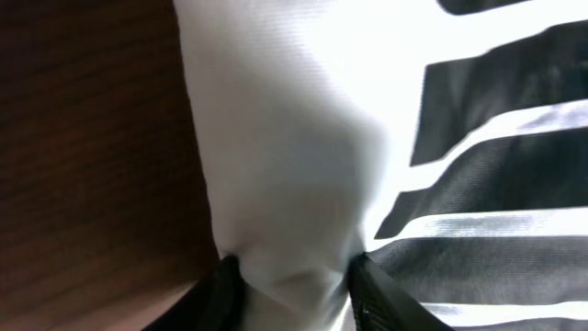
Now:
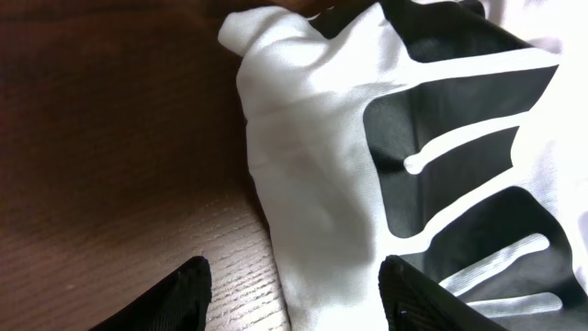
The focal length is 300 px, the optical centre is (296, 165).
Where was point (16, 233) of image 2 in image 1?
out of view
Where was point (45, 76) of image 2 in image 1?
out of view
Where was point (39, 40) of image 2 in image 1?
out of view
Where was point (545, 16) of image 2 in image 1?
out of view
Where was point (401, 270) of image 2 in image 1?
on the gripper
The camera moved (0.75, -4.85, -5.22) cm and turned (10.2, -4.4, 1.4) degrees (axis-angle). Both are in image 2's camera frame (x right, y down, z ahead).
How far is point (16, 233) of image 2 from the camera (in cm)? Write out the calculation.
Match in image 1: out of view, so can't triangulate
Depth by eye ≈ 11.8 cm
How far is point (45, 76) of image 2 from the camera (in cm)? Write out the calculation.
Match in image 1: out of view, so can't triangulate
Depth by eye ≈ 11.9 cm
